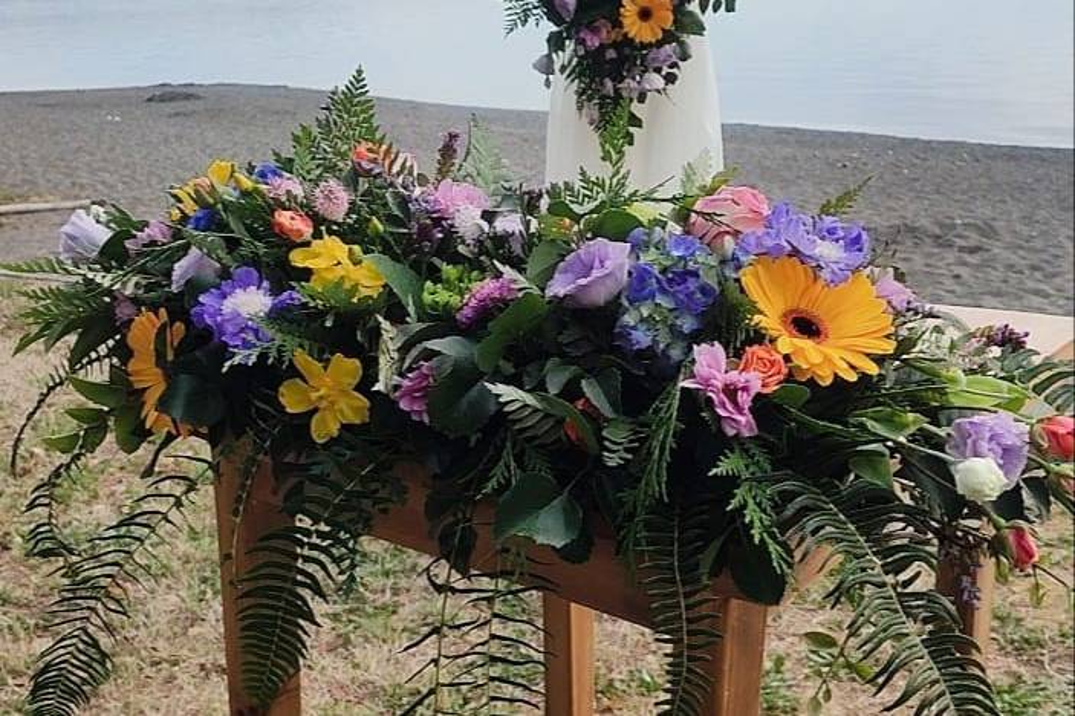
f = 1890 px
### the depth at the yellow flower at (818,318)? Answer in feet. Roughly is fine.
About 4 ft

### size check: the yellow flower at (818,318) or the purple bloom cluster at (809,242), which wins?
The yellow flower

